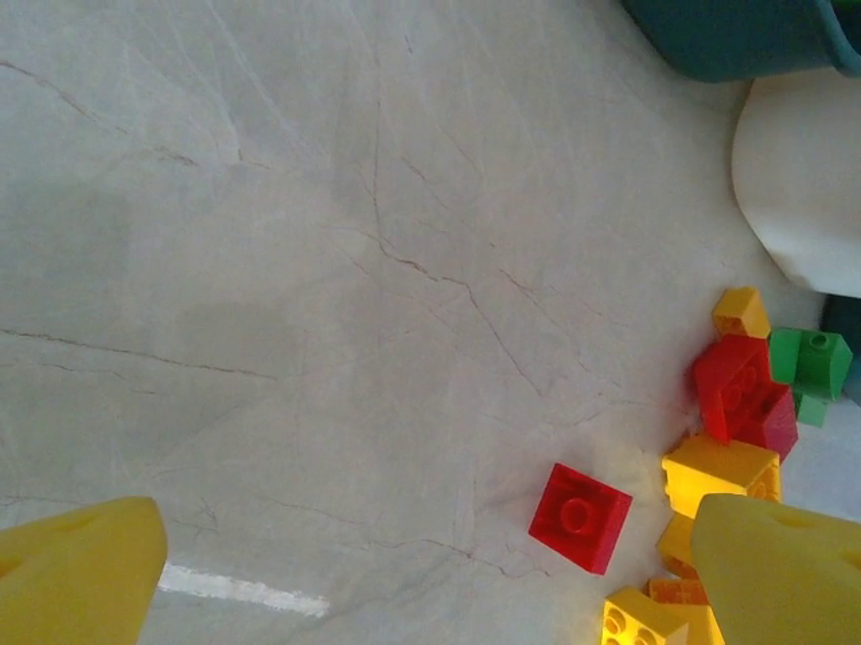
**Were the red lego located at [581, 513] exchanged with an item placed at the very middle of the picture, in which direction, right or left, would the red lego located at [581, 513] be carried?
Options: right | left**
left

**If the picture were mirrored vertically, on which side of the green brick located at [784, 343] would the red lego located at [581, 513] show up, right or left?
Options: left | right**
left

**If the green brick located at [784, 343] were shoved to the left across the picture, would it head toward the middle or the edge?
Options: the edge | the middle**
the middle

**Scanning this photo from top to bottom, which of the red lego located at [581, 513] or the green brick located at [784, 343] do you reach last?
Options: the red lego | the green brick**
the red lego

